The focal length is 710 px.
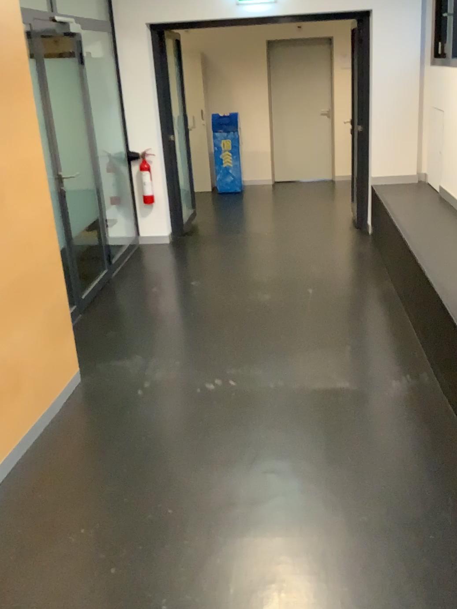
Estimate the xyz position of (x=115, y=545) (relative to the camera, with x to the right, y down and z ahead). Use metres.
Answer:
(-0.40, 0.86, 2.51)

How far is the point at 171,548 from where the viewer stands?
2465mm

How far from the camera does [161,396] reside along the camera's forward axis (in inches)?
151

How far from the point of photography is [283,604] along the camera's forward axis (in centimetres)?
213

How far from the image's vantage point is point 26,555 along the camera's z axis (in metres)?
2.48

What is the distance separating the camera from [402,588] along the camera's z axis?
7.09 feet

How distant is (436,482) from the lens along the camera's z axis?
2.79m

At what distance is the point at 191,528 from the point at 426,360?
2038 millimetres

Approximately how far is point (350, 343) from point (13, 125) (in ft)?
7.69

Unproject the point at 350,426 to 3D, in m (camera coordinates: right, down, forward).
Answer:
(0.58, 0.58, 3.35)

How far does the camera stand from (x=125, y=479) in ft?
9.79

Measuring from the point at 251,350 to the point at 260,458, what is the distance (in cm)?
141

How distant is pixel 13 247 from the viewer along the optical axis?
324 centimetres

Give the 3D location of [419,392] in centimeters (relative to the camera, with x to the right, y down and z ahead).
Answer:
(101, 47, 368)

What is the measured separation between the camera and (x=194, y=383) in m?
3.98

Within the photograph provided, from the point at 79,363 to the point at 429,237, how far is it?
8.13ft
